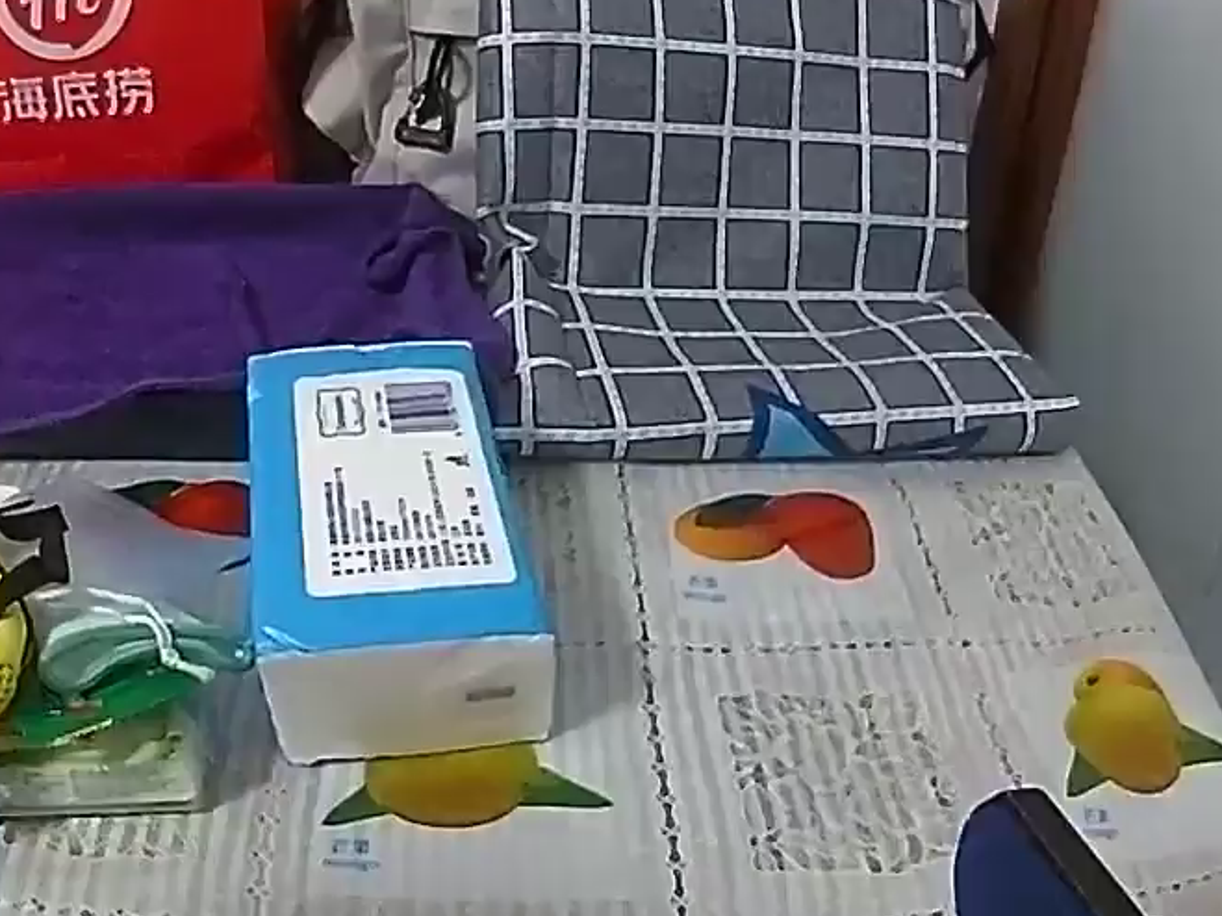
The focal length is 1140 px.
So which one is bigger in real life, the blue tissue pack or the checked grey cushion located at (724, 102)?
The checked grey cushion
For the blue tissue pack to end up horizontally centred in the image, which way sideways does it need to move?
Right
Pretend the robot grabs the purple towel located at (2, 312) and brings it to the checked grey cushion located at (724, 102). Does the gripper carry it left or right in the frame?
Right
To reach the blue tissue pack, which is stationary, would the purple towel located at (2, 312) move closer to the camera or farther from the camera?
Closer
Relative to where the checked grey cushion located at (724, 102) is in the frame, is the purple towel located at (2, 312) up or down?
Down
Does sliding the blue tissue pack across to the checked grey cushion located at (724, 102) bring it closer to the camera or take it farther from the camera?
Farther
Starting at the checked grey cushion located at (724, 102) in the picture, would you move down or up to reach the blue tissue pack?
Down
